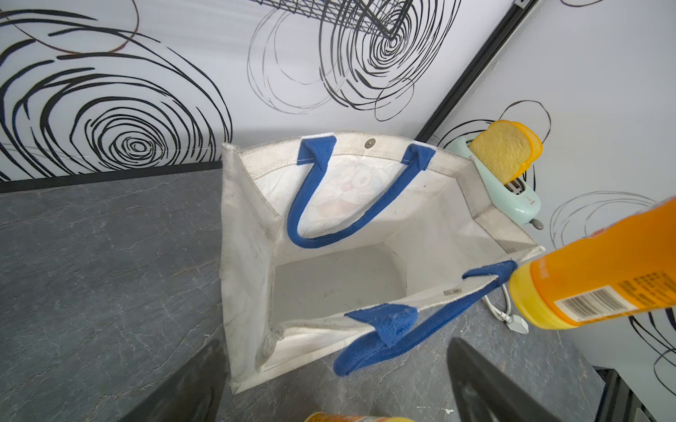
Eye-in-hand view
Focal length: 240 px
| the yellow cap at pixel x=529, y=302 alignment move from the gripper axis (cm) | right by 14.1 and down by 4.3 |
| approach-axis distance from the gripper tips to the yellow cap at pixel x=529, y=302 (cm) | 6.3 |
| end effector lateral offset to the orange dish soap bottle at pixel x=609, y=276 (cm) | right by 15.4 |
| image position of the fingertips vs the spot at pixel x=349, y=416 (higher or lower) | higher |
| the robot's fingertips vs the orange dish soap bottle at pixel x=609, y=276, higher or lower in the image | lower |
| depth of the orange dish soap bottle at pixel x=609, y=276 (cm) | 13.3 |
